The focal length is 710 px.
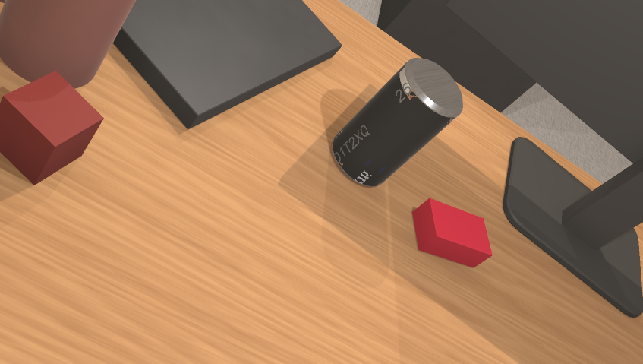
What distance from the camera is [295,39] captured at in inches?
28.61

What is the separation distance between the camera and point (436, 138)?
0.814 meters

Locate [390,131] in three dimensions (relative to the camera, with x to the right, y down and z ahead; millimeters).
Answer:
(62, -45, 636)

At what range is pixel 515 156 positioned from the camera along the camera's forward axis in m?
0.873

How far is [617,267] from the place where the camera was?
2.837 ft

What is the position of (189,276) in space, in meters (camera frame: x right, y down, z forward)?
(-0.096, 0.069, 0.519)

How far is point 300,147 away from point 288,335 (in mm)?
198

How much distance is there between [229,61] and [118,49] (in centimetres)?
9.9

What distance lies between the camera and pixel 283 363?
524 millimetres

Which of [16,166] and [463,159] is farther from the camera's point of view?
[463,159]

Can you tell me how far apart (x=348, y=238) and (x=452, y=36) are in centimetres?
194.9

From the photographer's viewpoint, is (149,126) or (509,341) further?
(509,341)

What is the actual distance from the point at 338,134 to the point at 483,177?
0.223 m

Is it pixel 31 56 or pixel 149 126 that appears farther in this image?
pixel 149 126

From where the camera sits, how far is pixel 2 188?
0.475m

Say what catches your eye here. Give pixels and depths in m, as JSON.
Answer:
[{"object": "can", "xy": [397, 121], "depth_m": 0.628}, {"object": "block", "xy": [45, 126], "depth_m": 0.464}, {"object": "monitor", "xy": [604, 96], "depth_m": 0.761}]

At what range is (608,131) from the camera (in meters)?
0.785

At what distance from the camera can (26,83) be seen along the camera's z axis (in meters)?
0.533
